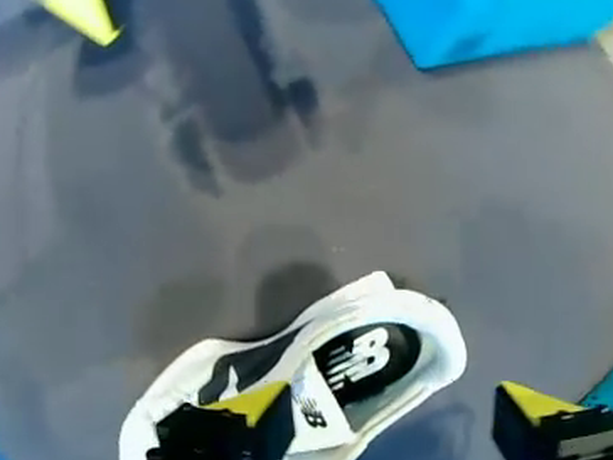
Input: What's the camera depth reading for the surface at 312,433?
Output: about 18 centimeters
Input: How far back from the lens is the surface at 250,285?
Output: about 28 centimeters
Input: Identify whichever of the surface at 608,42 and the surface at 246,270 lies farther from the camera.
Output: the surface at 608,42
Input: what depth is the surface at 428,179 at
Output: about 30 centimeters
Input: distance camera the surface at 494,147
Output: about 31 centimeters
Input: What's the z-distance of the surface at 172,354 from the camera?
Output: about 28 centimeters
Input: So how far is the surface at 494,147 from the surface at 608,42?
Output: about 154 centimeters
